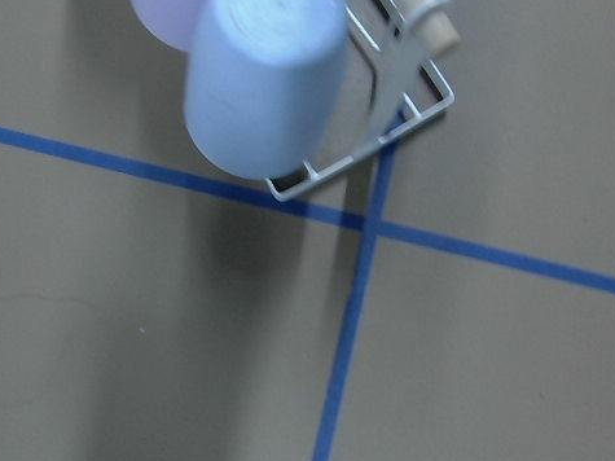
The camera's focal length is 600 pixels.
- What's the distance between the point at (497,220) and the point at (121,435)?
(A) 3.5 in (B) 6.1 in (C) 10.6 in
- C
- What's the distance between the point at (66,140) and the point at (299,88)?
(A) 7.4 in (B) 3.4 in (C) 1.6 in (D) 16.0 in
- A
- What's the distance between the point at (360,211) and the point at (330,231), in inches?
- 0.9 in.
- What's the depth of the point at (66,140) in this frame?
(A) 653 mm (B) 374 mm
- B
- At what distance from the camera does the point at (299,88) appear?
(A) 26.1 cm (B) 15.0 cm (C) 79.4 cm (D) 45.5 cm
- A
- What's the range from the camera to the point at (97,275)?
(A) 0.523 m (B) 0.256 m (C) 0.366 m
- C
